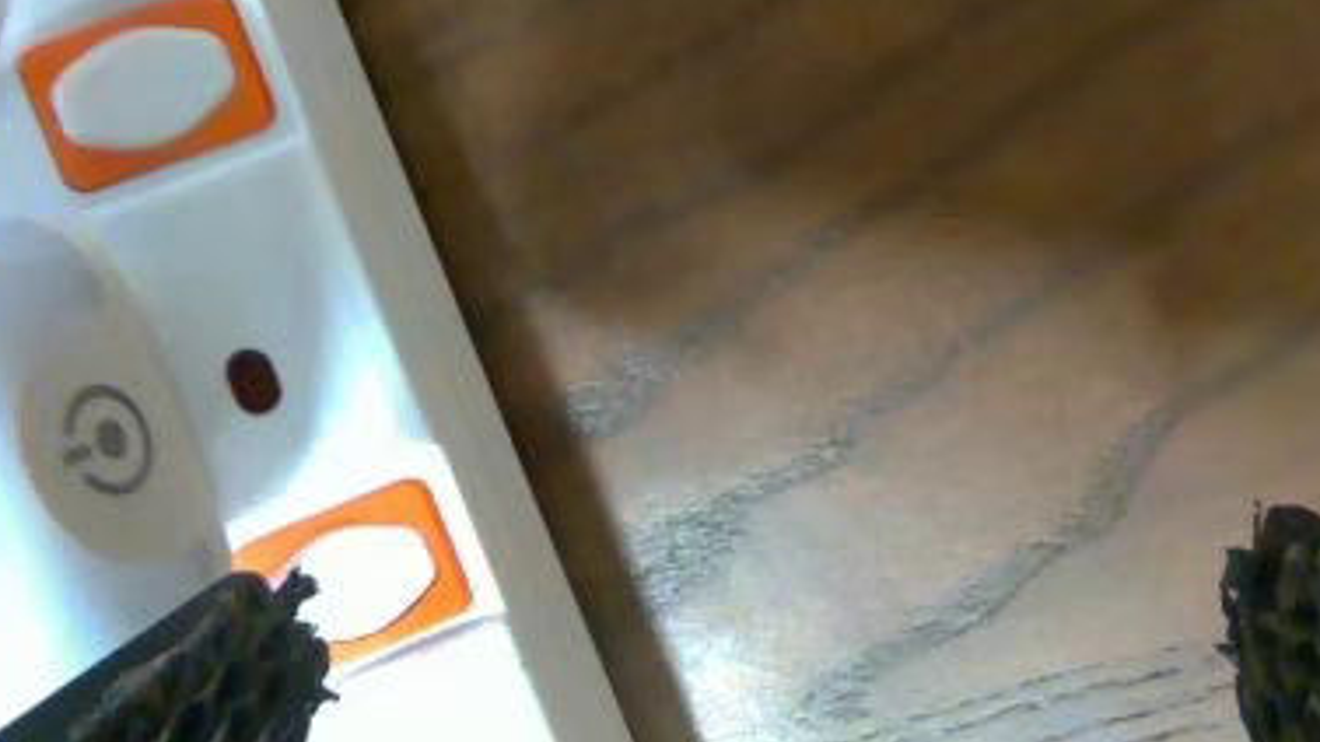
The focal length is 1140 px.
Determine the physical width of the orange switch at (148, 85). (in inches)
0.8 in

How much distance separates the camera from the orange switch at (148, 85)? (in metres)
0.114 m

